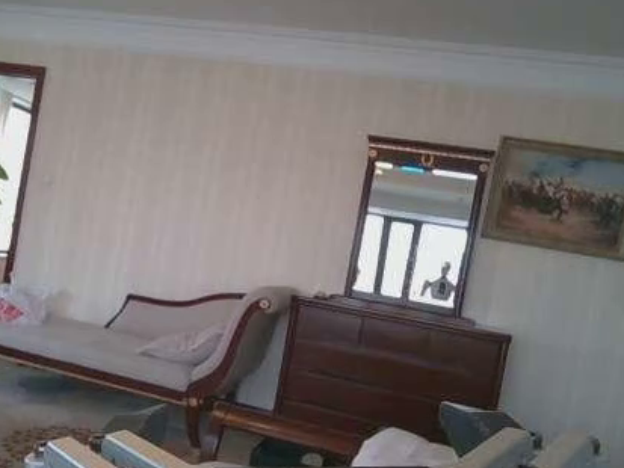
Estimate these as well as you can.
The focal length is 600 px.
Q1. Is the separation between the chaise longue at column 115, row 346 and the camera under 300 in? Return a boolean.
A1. true

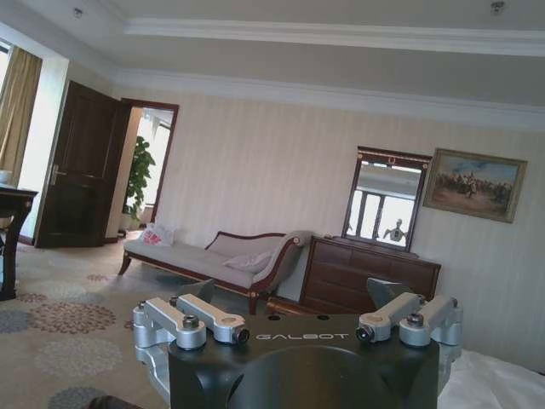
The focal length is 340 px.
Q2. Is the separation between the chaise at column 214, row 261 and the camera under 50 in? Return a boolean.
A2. false

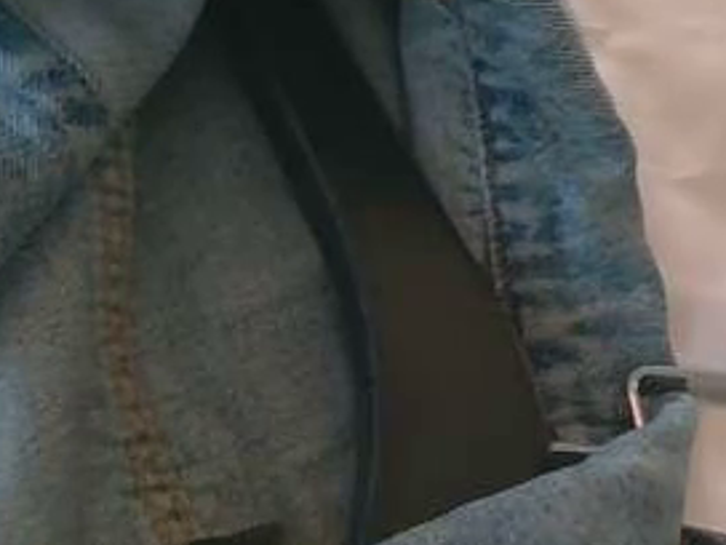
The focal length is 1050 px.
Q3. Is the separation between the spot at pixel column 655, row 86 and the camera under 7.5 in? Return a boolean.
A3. false

